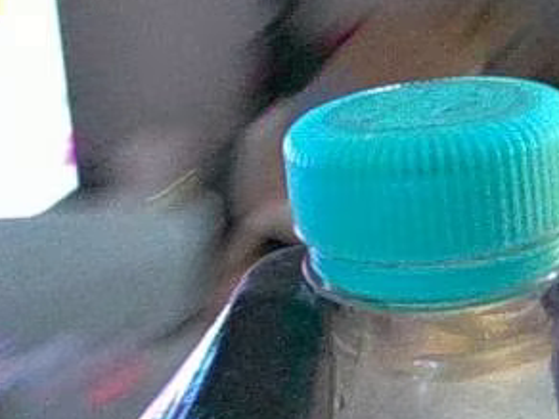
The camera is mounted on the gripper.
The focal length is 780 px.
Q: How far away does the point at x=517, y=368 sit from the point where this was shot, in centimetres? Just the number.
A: 8.4
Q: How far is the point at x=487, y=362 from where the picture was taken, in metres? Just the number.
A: 0.083
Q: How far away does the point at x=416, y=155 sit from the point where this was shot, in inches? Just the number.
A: 2.8
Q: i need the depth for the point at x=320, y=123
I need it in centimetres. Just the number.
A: 8.1
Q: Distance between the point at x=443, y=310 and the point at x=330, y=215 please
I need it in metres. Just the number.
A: 0.015
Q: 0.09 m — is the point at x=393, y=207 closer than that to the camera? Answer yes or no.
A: Yes
